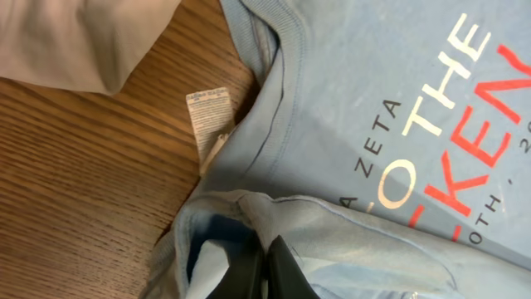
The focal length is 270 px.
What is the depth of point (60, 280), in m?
0.165
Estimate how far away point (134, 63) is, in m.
0.151
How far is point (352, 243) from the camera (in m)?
0.192
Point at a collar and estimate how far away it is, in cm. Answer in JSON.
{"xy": [274, 100], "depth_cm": 16.9}
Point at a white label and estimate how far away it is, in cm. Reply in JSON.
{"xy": [207, 116], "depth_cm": 16.7}
